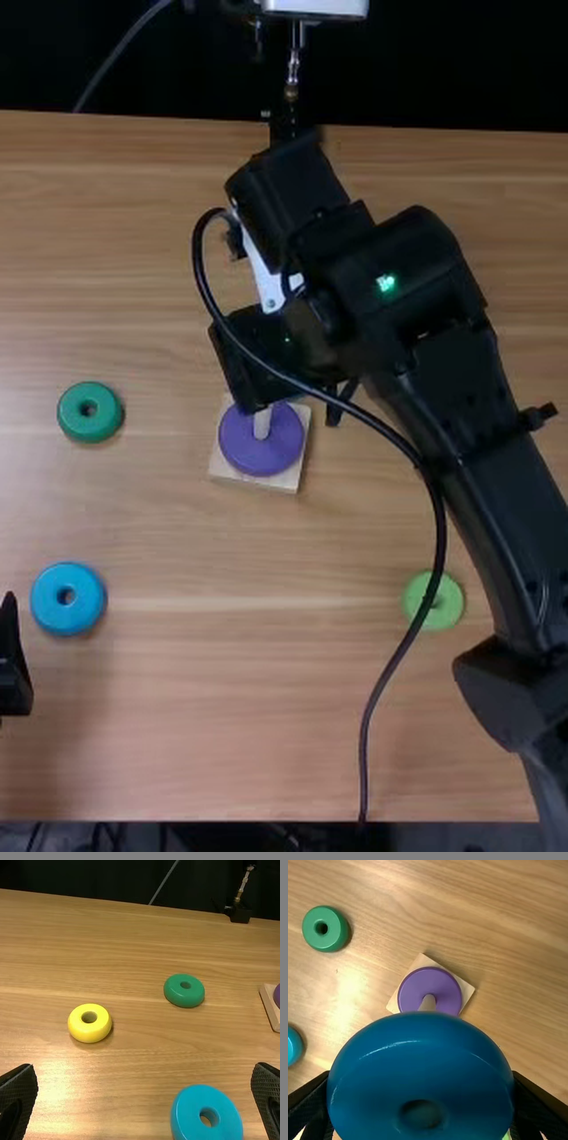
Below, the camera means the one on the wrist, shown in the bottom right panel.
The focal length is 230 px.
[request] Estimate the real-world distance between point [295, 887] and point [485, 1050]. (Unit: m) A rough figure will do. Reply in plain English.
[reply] The real-world distance between point [295, 887] and point [485, 1050] is approximately 0.34 meters.
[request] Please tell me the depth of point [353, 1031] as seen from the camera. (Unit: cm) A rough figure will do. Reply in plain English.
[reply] The z-distance from the camera to point [353, 1031] is 32 centimeters.
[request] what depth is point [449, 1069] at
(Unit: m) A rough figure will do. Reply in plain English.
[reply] The camera sees point [449, 1069] at a depth of 0.07 meters.
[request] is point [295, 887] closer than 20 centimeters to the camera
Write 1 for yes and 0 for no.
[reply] 0
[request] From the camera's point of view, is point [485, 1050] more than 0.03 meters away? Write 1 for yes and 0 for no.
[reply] 1
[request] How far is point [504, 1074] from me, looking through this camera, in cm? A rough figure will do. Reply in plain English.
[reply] The depth of point [504, 1074] is 7 centimeters.
